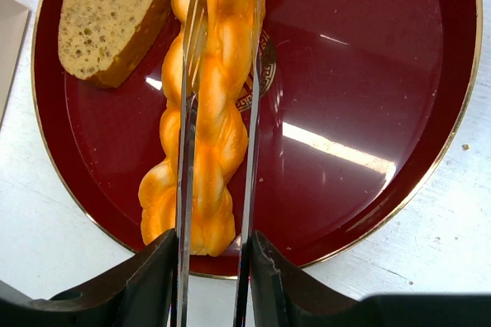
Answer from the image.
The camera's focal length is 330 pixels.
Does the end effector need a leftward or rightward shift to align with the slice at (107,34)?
left
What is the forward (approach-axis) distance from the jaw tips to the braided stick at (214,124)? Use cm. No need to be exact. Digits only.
9
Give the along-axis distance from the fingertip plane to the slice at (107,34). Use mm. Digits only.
159
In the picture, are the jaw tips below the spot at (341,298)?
no
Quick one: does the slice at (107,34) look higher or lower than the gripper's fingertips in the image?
higher
